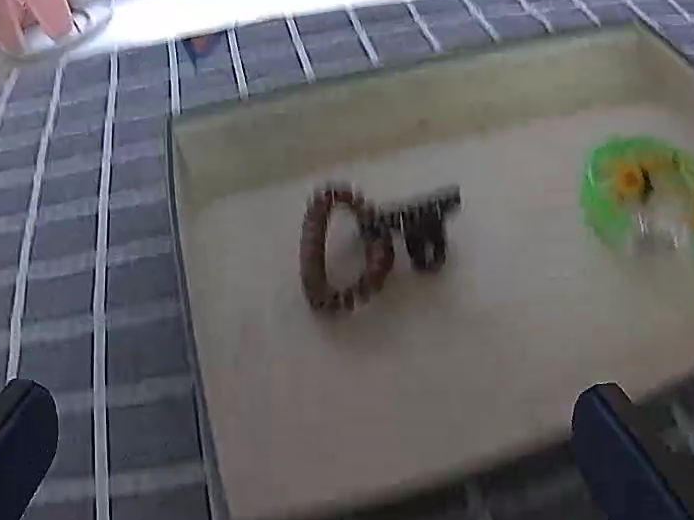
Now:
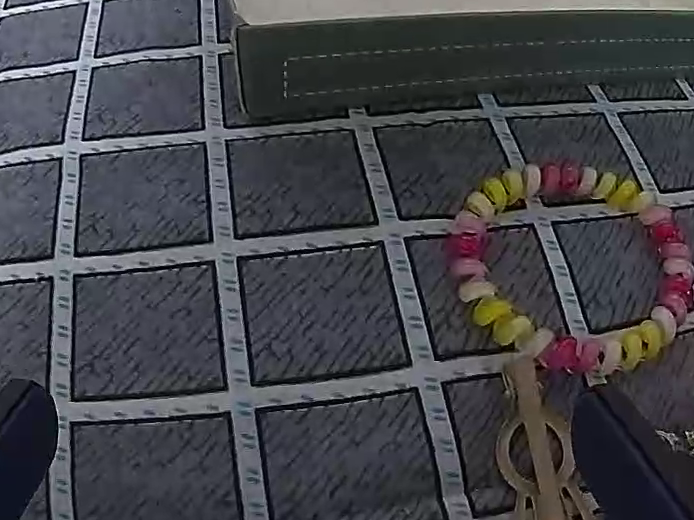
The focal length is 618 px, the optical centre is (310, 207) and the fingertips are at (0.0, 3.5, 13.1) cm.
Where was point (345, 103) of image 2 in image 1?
[340, 517]
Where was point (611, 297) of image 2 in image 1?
out of view
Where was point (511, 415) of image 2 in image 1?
out of view
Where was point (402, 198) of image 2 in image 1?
out of view
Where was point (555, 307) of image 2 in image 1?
out of view
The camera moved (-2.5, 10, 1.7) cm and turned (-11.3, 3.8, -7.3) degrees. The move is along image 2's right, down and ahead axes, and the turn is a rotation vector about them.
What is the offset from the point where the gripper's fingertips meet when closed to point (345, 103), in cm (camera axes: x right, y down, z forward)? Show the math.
Match in image 1: (340, 517)
Lens distortion: too large to triangulate
Depth by eye: about 18.2 cm
Right of the camera = (x - centre x) * depth / focal length = (345 - 310) * 18.2 / 618 = 1.0 cm
Down from the camera = (y - centre y) * depth / focal length = (103 - 207) * 18.2 / 618 = -3.1 cm
Offset = (right, down, depth) - fingertips = (1.0, -3.1, 18.2) - (0.0, 3.5, 13.1) = (1.0, -6.6, 5.1) cm
Between the fingers? no
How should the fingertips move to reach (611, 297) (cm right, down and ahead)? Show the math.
Match in image 1: out of view, so can't triangulate
Depth by eye: about 15.0 cm
Right of the camera: about 8.0 cm
Down from the camera: about 2.4 cm
Offset = (right, down, depth) - fingertips = (8.0, 2.4, 15.0) - (0.0, 3.5, 13.1) = (8.0, -1.1, 1.9) cm
Between the fingers? no
